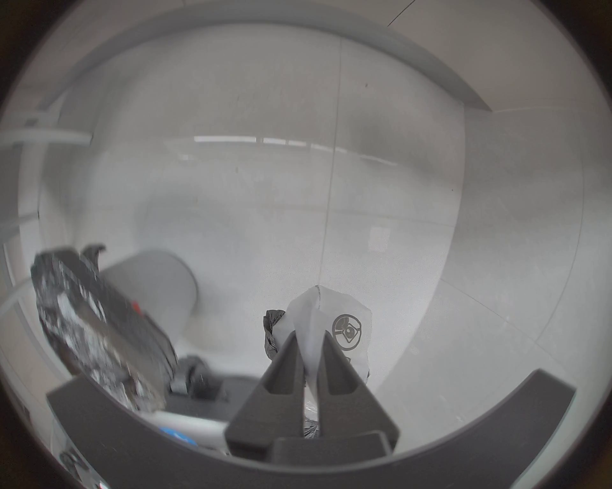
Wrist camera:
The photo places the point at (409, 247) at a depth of forty-two centimetres.
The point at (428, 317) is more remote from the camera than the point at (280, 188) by twenty-two centimetres.
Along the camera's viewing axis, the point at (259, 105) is twenty-five centimetres out.
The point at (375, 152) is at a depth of thirty-two centimetres.
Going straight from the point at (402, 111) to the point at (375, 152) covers fifteen centimetres.
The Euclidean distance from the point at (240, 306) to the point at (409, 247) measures forty-seven centimetres.
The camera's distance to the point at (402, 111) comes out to thirty centimetres.
